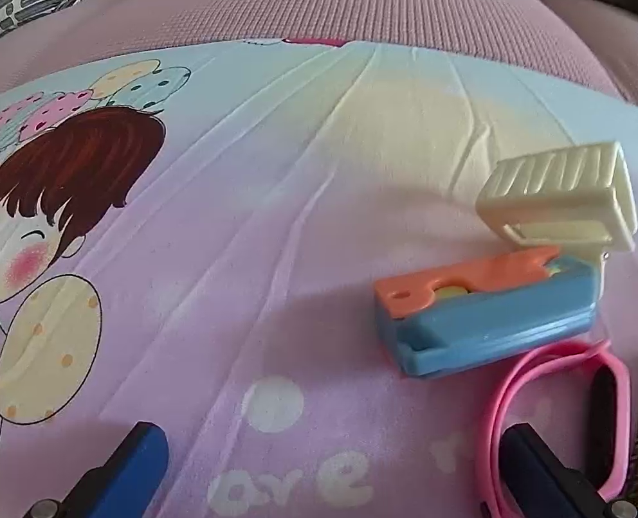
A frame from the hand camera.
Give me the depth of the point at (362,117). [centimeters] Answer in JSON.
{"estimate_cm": 18.7}
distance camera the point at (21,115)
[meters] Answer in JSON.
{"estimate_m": 0.247}
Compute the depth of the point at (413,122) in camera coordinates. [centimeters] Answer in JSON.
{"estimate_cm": 18.4}
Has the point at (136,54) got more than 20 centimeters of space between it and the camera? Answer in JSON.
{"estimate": true}
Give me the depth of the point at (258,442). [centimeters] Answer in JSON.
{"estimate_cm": 10.4}
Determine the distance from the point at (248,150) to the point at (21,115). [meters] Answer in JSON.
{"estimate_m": 0.240}
